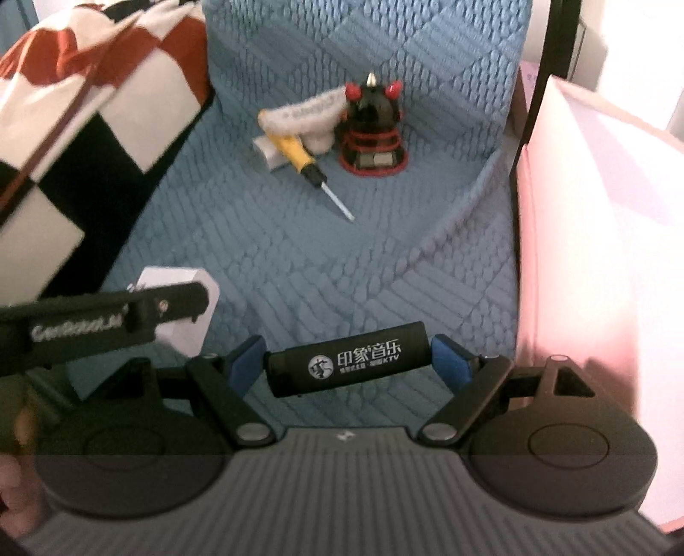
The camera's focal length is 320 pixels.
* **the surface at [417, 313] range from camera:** 18.1 cm
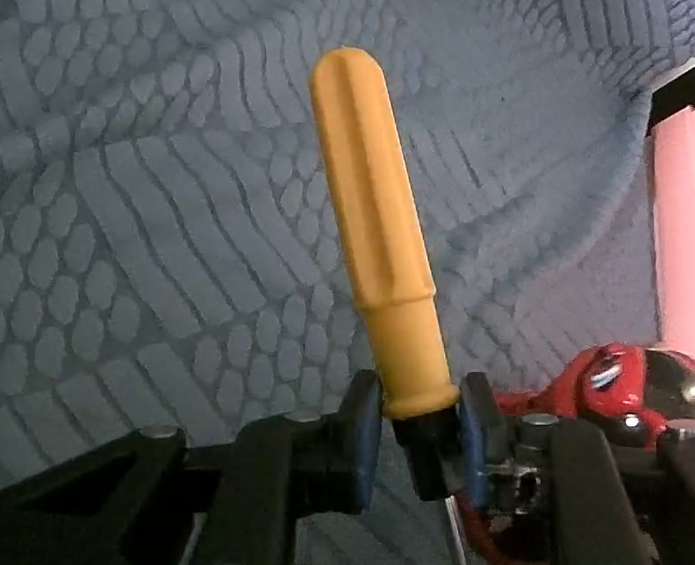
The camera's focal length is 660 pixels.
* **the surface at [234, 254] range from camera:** 22.4 cm
